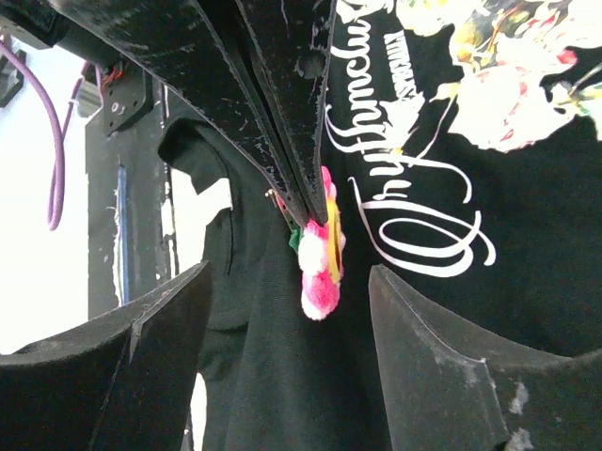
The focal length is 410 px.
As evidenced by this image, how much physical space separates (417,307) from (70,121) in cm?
50.8

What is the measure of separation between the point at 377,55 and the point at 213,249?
0.166 meters

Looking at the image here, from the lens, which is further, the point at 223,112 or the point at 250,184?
the point at 250,184

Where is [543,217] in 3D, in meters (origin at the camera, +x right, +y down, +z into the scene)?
(0.104, -0.003, 0.173)

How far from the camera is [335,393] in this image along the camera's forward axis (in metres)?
0.196

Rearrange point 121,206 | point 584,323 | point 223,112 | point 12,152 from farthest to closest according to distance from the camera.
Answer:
point 12,152
point 121,206
point 584,323
point 223,112

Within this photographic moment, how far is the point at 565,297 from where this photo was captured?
16.2cm

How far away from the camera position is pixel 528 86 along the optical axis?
18.8 centimetres

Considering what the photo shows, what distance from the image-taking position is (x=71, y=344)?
7.6 centimetres

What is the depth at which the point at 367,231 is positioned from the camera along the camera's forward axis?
0.721ft

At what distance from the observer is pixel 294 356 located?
0.650ft

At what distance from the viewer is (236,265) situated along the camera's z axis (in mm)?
269

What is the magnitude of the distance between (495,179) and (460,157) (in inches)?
0.82

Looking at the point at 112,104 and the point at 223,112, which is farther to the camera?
the point at 112,104

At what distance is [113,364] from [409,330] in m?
0.059

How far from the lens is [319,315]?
0.173 meters

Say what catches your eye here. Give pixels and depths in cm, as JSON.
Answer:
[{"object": "brooch", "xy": [319, 282], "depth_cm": 16.6}, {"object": "printed flowers", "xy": [510, 94], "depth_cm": 19.2}]

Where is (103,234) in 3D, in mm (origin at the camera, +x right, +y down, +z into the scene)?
(-183, 8, 380)
